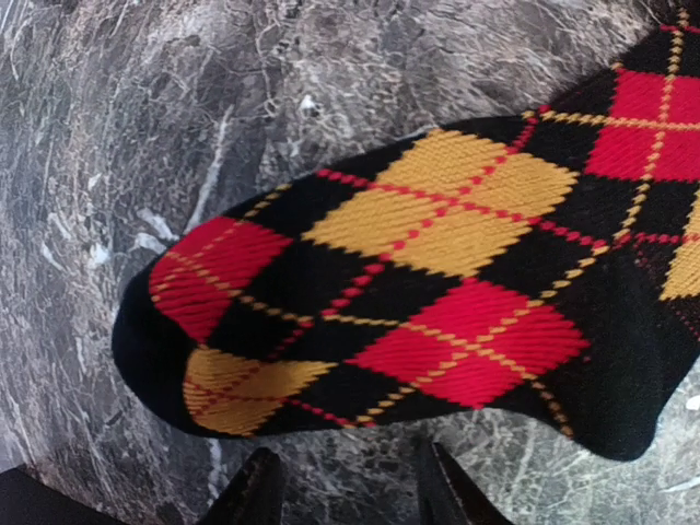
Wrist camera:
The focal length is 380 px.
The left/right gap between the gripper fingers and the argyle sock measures 3.6 cm right.
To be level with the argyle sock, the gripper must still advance 1.2 cm.
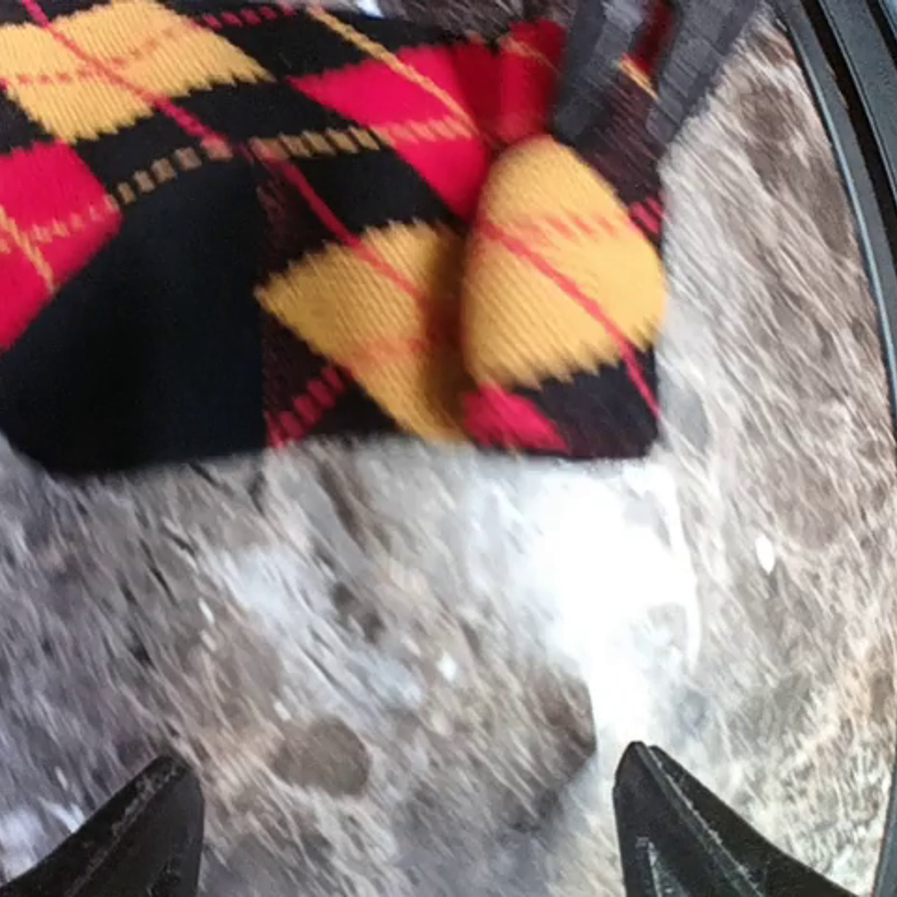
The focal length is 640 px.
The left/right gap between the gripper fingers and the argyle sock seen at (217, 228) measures 3.0 cm left.
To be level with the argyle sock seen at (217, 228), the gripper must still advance 3.6 cm.
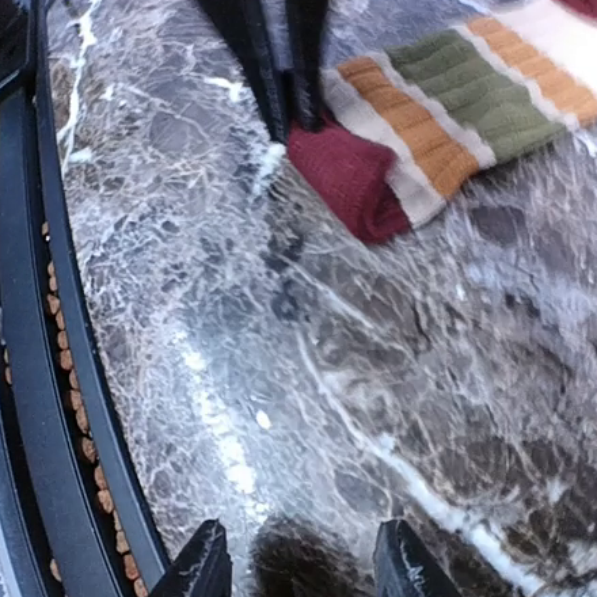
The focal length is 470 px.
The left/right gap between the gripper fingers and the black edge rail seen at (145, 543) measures 4.5 cm left.
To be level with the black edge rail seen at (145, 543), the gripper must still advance 1.2 cm.
